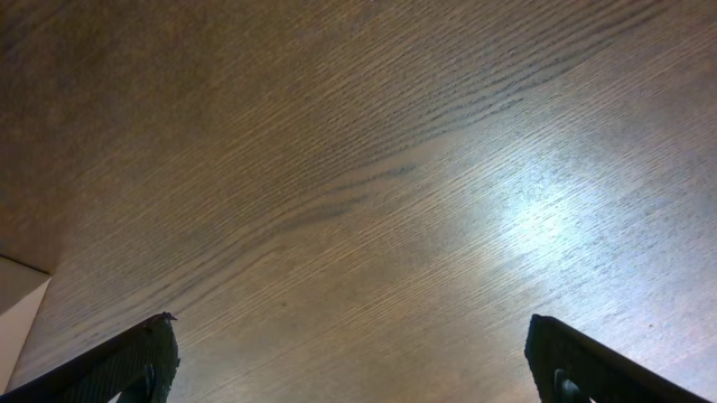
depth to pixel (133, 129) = 20.5 centimetres
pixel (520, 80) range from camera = 21.5 centimetres
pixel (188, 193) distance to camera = 22.0 centimetres
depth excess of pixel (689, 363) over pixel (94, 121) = 11.5 centimetres
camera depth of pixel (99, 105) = 19.8 centimetres
